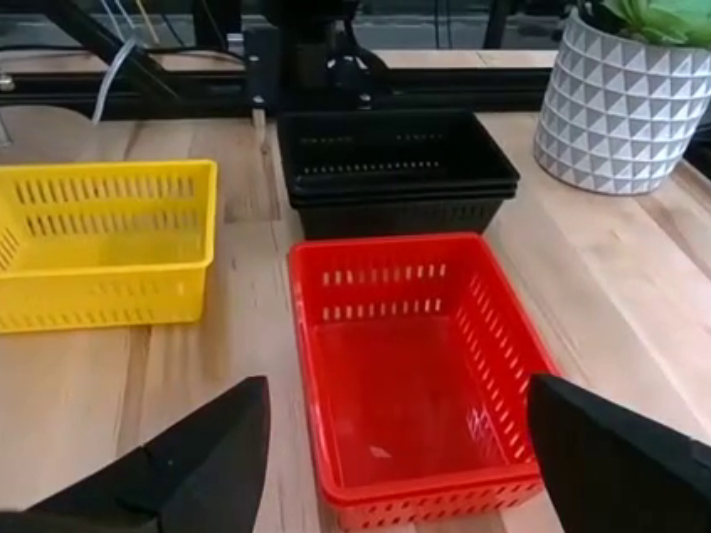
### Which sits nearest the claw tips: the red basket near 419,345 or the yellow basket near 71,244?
The red basket

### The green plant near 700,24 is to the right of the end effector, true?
Yes

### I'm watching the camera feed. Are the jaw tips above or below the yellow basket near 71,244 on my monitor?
Below

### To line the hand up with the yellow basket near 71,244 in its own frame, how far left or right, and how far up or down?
211 millimetres left, 41 millimetres down

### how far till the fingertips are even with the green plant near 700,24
340 millimetres

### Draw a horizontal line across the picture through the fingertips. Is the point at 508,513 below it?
Yes

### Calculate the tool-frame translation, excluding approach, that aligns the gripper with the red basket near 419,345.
29 millimetres right, 86 millimetres down

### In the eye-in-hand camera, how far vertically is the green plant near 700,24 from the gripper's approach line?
106 millimetres up

